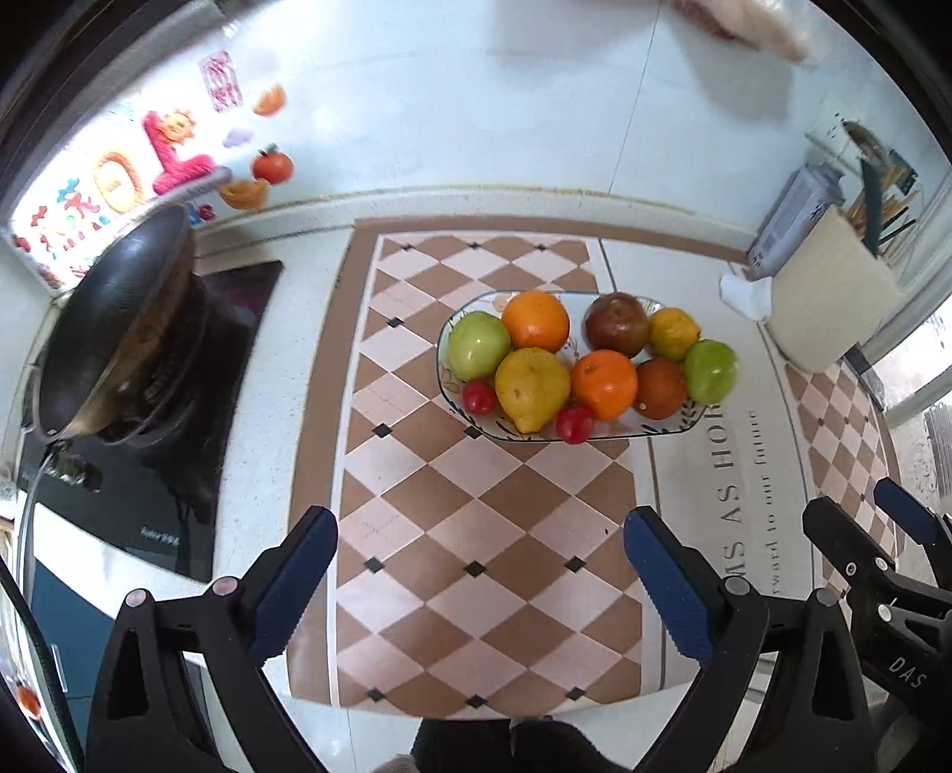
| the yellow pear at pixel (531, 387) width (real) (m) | 0.061 |
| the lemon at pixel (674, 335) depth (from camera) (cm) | 30.6 |
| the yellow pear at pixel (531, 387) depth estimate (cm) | 27.1 |
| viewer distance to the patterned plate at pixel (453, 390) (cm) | 31.4 |
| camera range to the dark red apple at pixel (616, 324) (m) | 0.306 |
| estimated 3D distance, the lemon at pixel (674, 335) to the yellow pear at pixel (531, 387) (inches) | 6.2 |
